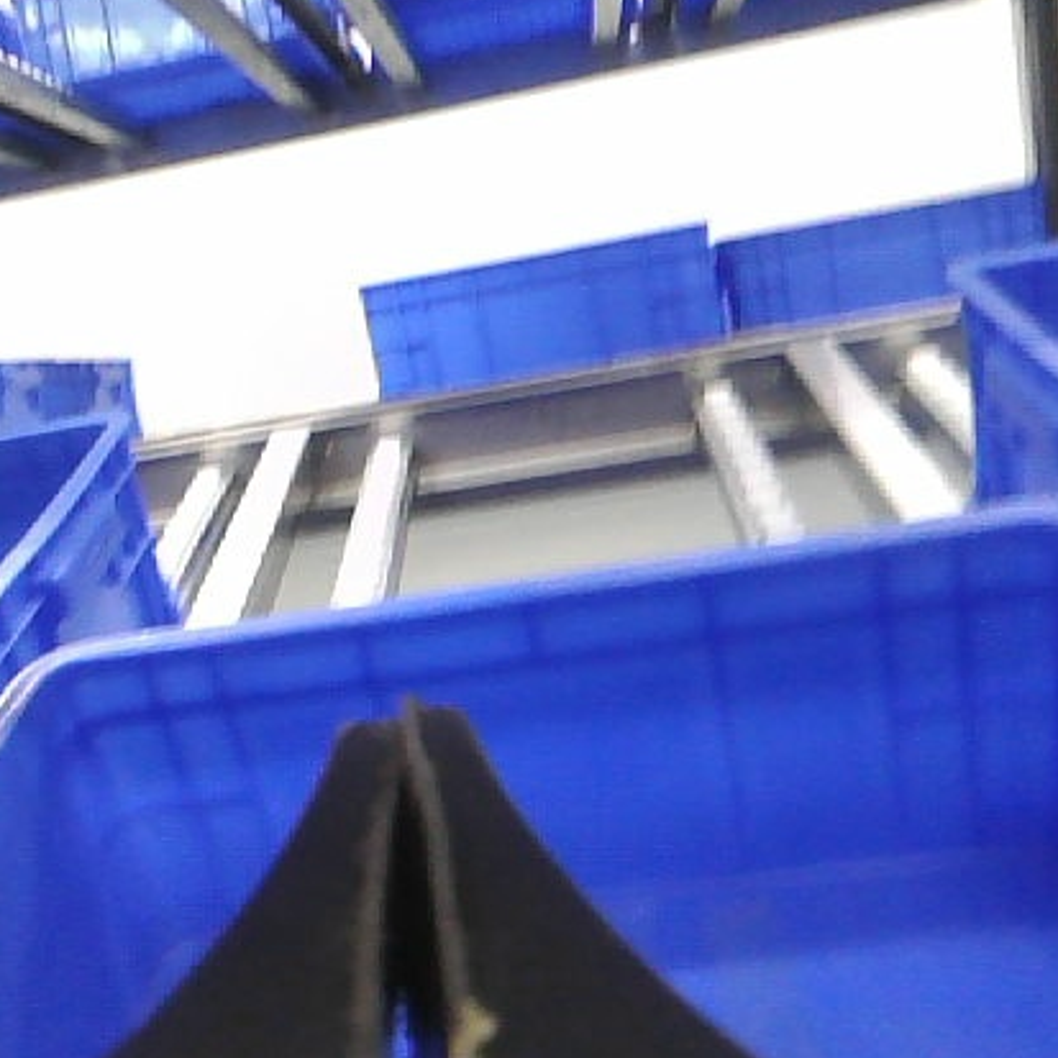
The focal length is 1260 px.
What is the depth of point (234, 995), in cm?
7.2
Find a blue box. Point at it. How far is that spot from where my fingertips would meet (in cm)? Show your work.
Where the fingertips would meet: at (411, 811), depth ≈ 11.7 cm
Blue box: at (634, 295), depth ≈ 151.6 cm
Forward = object depth - fingertip depth = 151.6 - 11.7 = 139.9 cm
Right of the fingertips ≈ 30.3 cm
Down from the fingertips ≈ -23.6 cm
Straight-line distance = √(forward² + right² + down²) = √(139.9² + 30.3² + (-23.6)²) = 145.1 cm
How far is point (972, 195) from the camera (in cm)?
176.9
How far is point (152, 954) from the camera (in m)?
0.573
